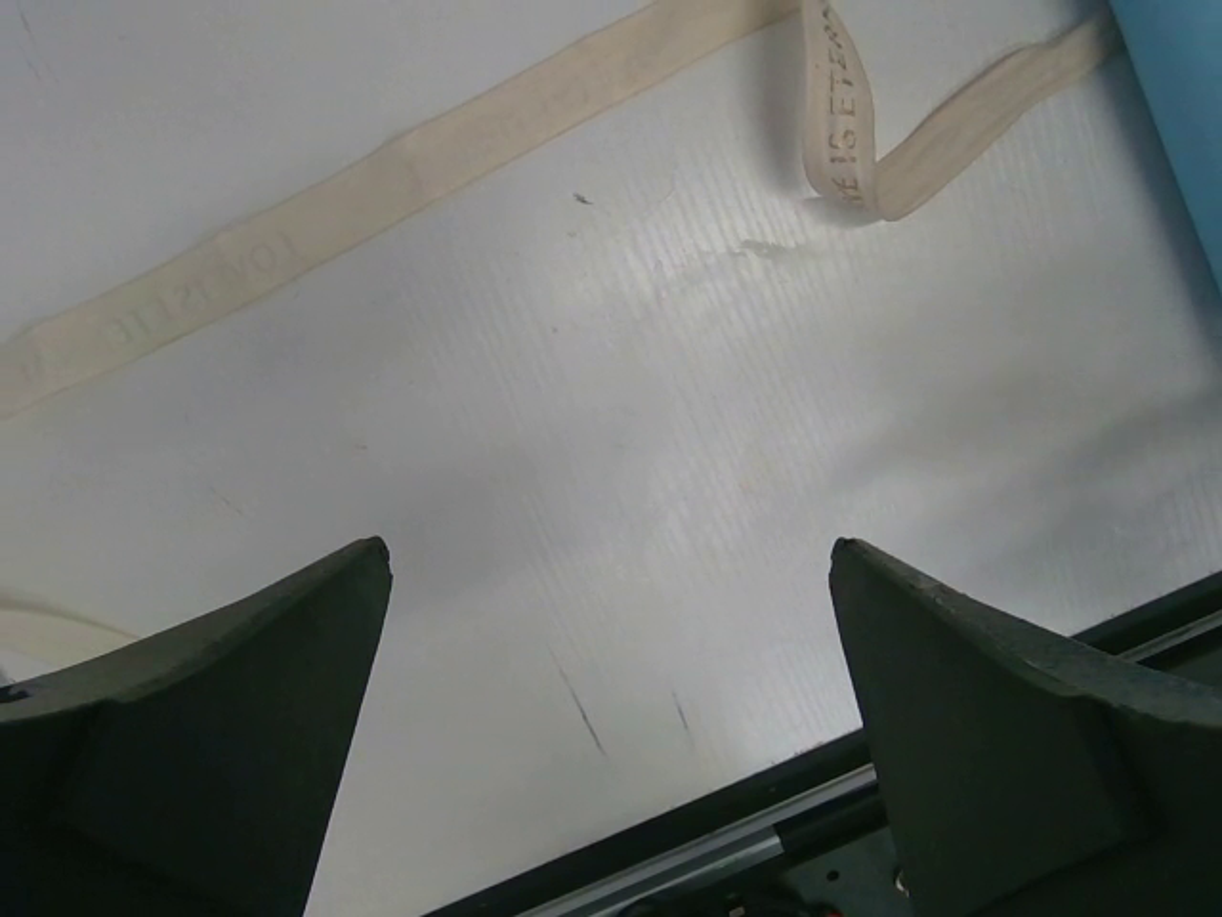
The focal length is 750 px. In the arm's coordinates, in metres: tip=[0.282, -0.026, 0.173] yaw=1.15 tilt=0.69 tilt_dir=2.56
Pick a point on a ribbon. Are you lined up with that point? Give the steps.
Ribbon: pixel (384, 182)
Where the gripper would land, going straight down: (563, 435)
Offset right in the image: about -0.064 m
Offset up in the image: about 0.097 m
Image right, in the arm's axes = (cos(yaw), sin(yaw)) = (cos(1.15), sin(1.15)) = (0.408, 0.913)
Image up, in the arm's axes = (-sin(yaw), cos(yaw)) = (-0.913, 0.408)
Move = offset right * image right + offset up * image up = -0.064 * (0.408, 0.913) + 0.097 * (-0.913, 0.408) = (-0.115, -0.019) m
Goal = tip + move = (0.282, -0.026) + (-0.115, -0.019) = (0.167, -0.045) m
Distance to move = sqrt((-0.115)^2 + (-0.019)^2) = 0.117 m
Lined up (within 0.02 m)? 0.117 >= 0.02, so no
